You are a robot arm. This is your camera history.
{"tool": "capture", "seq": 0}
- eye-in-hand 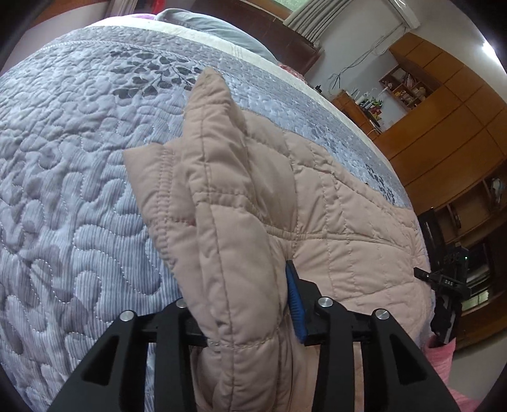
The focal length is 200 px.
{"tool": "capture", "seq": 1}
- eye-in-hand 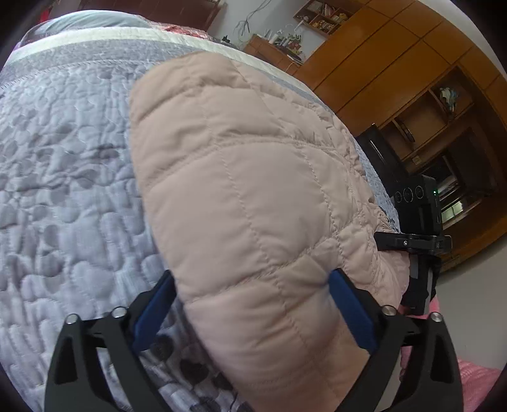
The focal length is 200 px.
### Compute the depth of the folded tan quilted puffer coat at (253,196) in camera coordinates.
9.0 centimeters

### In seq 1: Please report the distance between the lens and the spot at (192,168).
9.1 centimeters

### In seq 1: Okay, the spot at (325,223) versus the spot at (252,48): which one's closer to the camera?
the spot at (325,223)

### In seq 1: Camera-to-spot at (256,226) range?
8.5 centimeters

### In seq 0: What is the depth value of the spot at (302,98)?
37.8 centimeters

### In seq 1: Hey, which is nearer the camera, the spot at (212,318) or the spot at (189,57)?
the spot at (212,318)

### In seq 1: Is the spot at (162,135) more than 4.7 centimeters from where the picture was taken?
yes

